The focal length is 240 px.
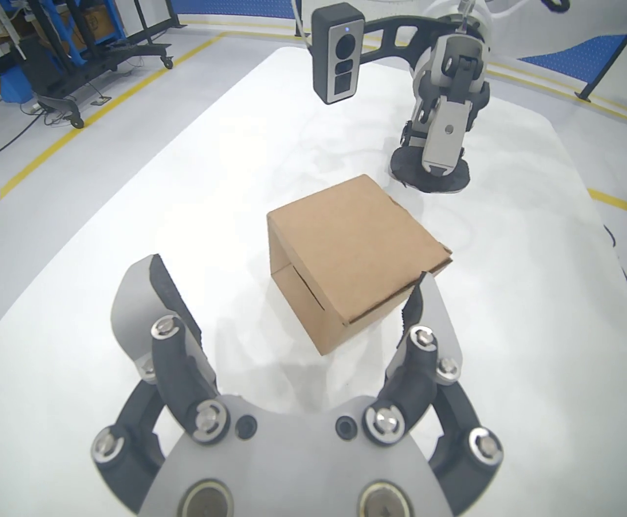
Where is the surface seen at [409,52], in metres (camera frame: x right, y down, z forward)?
(0.105, -0.200, 0.210)

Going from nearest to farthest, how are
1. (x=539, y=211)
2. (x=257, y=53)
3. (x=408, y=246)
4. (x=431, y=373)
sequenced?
(x=431, y=373)
(x=408, y=246)
(x=539, y=211)
(x=257, y=53)

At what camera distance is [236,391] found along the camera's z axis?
6.28 inches

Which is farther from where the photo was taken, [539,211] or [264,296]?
[539,211]

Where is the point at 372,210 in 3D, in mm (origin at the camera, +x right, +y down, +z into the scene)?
(47, -34, 151)

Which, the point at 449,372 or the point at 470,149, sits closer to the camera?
the point at 449,372

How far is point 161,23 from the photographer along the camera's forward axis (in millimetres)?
2384

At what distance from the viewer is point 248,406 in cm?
6.1

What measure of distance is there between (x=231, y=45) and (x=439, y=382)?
3114 mm

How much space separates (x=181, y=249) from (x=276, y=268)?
0.099 metres

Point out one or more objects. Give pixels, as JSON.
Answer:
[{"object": "carton", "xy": [353, 254]}]

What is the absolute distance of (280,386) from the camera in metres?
0.163

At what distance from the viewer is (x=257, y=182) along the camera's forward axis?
272 mm

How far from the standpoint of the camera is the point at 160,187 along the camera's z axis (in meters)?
0.261

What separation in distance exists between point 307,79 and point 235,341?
0.475m

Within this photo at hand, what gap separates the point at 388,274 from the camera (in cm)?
12.7

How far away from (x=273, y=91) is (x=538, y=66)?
313.0cm

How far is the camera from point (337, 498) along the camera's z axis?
0.151 feet
